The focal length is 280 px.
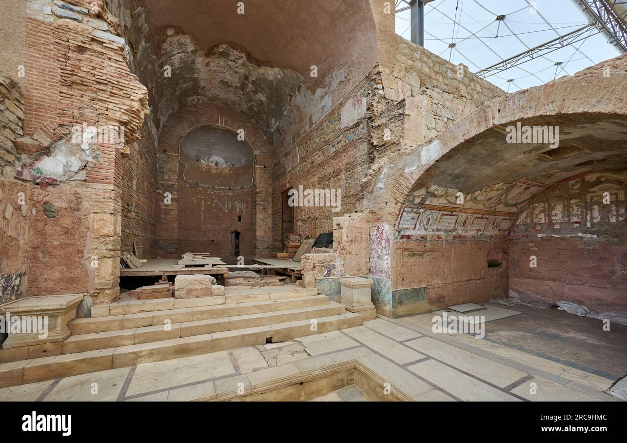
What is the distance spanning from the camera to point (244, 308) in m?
4.76

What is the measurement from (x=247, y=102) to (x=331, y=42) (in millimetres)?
5622

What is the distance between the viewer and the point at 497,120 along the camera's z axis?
406 centimetres

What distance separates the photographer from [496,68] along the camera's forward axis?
1512 centimetres

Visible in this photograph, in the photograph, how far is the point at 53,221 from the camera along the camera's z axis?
3.84m

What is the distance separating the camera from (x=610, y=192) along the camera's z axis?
6.22m

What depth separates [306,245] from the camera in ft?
31.0

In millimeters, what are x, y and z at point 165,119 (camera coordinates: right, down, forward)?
(-6300, -4348, 11790)

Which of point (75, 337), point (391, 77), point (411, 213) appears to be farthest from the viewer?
point (391, 77)

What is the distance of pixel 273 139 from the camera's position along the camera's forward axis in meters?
13.4

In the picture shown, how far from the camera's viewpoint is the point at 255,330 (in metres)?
4.36

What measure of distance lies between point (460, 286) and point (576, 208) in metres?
3.37

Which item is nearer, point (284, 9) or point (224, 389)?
point (224, 389)

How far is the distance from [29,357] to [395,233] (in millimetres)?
5864

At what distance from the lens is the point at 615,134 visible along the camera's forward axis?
3830mm

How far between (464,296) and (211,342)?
6.09 metres

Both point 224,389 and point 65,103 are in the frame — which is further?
point 65,103

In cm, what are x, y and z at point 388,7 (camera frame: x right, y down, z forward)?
(199, -565, 729)

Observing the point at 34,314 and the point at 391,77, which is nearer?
the point at 34,314

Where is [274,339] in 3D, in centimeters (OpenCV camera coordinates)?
(-62, 188, 440)

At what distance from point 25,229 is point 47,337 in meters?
1.45

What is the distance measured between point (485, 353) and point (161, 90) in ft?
39.1

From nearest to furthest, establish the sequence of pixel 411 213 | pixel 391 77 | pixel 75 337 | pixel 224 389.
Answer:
pixel 224 389
pixel 75 337
pixel 411 213
pixel 391 77
